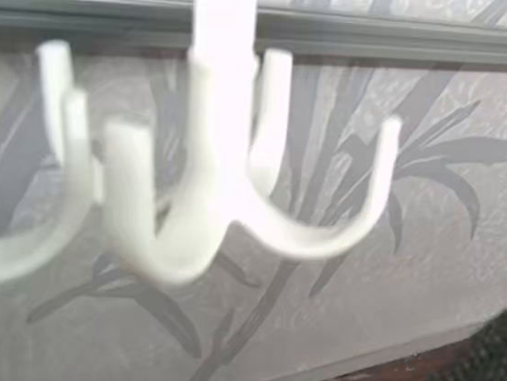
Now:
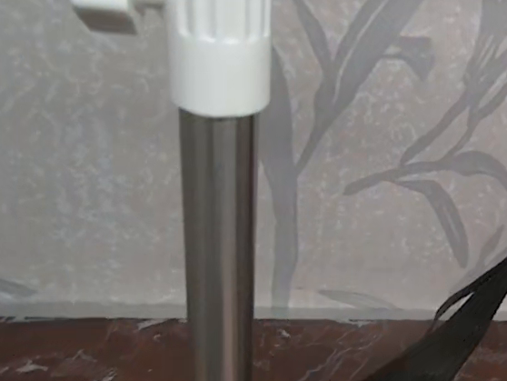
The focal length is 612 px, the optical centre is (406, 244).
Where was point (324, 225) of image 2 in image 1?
[10, 360]
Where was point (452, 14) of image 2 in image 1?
[118, 111]
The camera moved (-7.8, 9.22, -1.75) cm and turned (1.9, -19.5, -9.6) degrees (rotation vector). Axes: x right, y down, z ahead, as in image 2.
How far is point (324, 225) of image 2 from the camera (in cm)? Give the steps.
Same point in image 1: (10, 360)
Lens distortion: small, but non-square pixels can throw off triangulation
Estimated depth ≈ 64.8 cm
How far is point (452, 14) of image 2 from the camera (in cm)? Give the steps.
Same point in image 1: (118, 111)
Lens distortion: small, but non-square pixels can throw off triangulation
Estimated depth ≈ 56.1 cm
